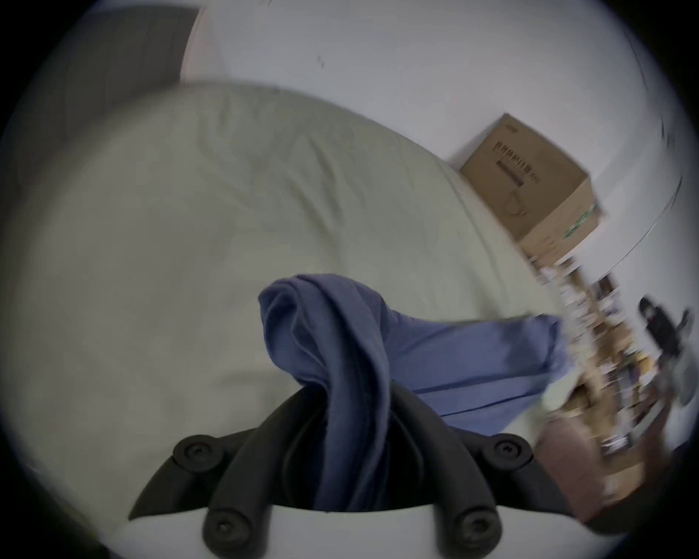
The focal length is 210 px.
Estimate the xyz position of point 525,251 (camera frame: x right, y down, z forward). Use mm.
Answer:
(822, -132, 756)

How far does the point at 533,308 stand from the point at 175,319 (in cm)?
71.9

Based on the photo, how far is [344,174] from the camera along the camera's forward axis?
0.351 metres

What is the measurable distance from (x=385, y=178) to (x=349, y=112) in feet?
2.082

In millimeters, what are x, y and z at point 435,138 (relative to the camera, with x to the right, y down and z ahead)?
(445, -738, 881)

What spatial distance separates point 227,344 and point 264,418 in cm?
6.2

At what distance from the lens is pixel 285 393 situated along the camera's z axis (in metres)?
0.138

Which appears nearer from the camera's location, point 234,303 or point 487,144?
point 234,303

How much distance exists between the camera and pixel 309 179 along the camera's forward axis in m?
0.296

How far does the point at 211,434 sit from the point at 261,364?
0.068m

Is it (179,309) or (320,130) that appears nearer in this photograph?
(179,309)

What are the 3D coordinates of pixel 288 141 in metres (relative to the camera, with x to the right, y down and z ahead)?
(-0.120, -0.273, 0.348)

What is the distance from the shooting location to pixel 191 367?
11.8 centimetres

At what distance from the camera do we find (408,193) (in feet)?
1.394

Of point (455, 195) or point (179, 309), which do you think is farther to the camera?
point (455, 195)

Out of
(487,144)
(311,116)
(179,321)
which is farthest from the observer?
(487,144)

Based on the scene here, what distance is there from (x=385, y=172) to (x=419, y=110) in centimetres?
68.7

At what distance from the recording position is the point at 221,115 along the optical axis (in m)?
0.325

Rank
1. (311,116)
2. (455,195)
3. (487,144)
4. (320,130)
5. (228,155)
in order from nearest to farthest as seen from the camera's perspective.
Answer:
(228,155)
(320,130)
(311,116)
(455,195)
(487,144)

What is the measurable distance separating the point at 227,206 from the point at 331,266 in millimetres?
141

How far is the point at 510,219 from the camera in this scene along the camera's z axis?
735 millimetres

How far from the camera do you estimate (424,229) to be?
0.358m

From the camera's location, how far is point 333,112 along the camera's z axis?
651mm
